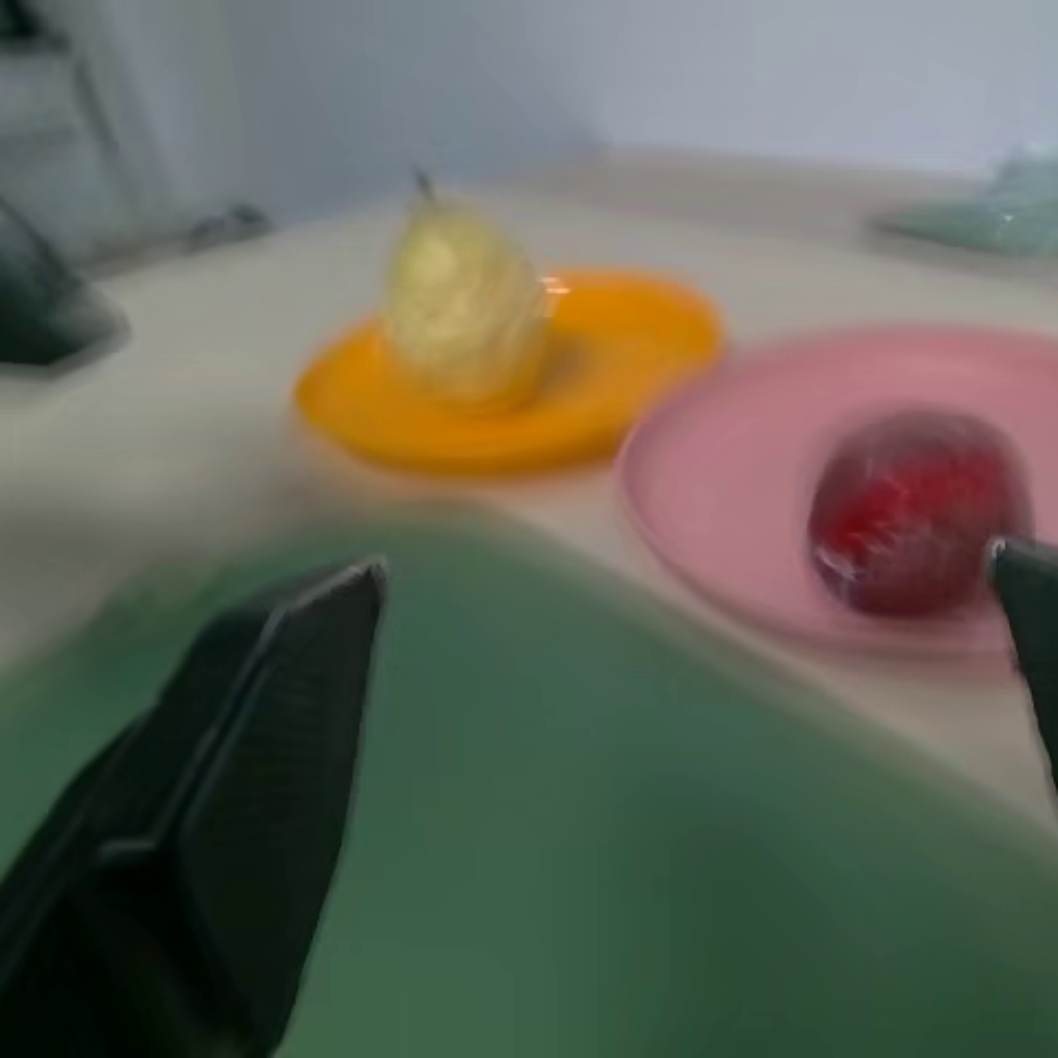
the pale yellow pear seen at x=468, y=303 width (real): 6.8 centimeters
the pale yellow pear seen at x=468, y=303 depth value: 34.5 centimeters
